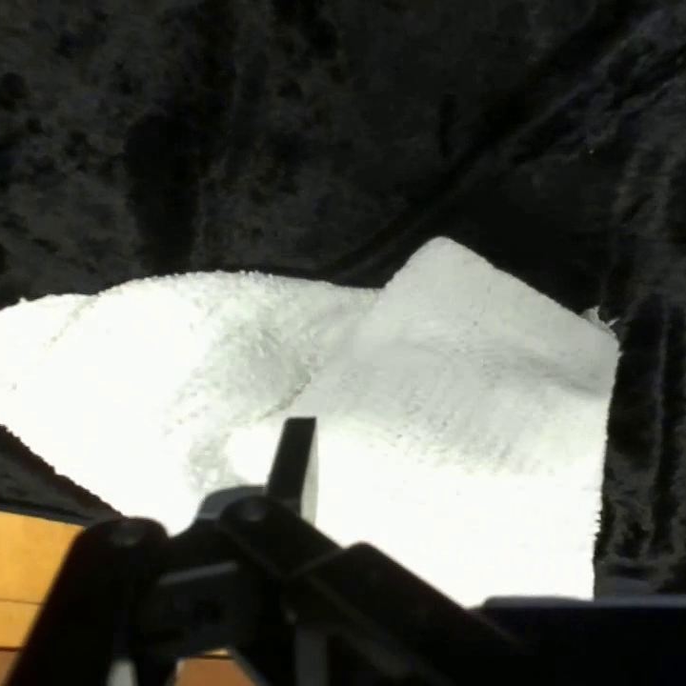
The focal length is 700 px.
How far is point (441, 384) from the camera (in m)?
0.199
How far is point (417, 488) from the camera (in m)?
0.206
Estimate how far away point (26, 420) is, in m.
0.222
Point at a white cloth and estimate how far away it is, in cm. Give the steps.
Pixel: (146, 379)
Edge pixels: (5, 309), (602, 458)
Size in pixels = √((602 - 5)² + (458 - 309)²) = 615 px
True size ≈ 19.1 cm
Distance = focal length × true size / size in pixels = 700 × 19.1 / 615 = 21.7 cm
